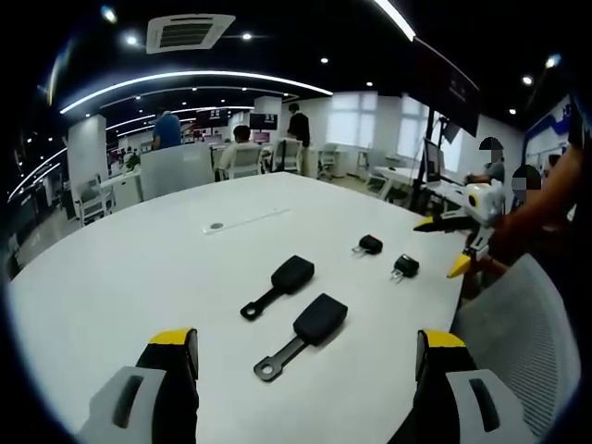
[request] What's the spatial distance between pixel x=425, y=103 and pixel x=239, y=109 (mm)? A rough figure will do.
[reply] 5761
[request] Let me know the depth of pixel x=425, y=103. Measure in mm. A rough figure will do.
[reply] 628
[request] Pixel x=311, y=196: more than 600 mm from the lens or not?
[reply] yep
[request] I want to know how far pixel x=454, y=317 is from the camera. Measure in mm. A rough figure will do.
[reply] 271
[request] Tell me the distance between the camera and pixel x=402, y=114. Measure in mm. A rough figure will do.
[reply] 3001
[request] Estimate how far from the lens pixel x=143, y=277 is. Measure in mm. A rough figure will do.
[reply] 314
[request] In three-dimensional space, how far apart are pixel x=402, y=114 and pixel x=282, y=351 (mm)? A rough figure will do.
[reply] 4285
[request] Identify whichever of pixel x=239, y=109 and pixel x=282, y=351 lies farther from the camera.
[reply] pixel x=239, y=109
